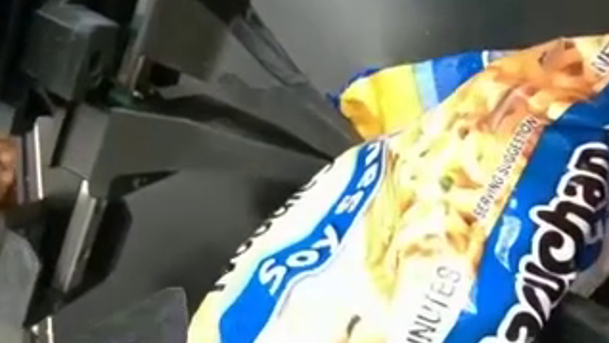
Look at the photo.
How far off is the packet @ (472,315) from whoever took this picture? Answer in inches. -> 3.6in
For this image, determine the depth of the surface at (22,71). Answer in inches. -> 6.5in
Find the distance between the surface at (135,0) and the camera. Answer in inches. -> 6.8in
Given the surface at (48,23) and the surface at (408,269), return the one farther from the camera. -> The surface at (48,23)
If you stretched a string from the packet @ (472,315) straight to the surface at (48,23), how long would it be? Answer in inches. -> 4.9in
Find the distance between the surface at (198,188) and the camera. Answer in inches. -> 9.9in
